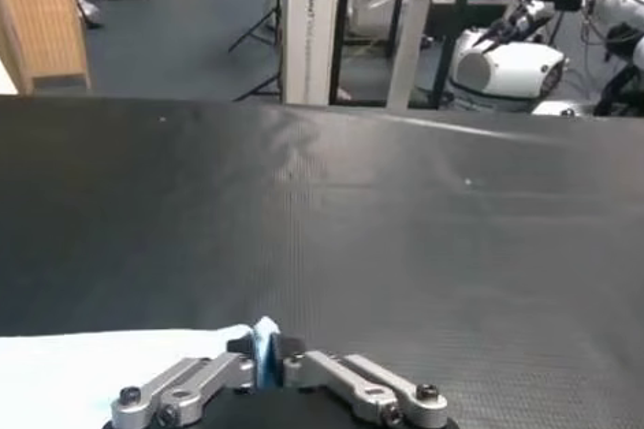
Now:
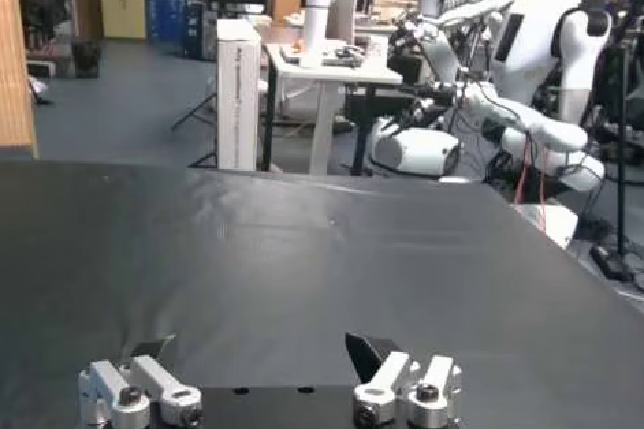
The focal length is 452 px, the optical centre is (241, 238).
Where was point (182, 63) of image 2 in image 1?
out of view
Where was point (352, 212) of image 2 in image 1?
[490, 165]
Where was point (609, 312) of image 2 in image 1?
out of view
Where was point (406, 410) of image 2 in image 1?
on the gripper
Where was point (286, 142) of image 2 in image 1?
[354, 64]
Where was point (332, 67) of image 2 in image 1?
out of view
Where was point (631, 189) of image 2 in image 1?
out of view
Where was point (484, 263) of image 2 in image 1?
out of view
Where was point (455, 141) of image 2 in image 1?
[559, 56]
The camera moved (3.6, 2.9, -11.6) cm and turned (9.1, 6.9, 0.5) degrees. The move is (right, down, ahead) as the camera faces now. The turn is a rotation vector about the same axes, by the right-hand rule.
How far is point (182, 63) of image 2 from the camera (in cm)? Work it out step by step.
In image 1: out of view, so can't triangulate
Depth ≈ 559.8 cm
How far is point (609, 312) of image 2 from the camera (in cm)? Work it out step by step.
In image 1: out of view, so can't triangulate
Depth ≈ 38.6 cm
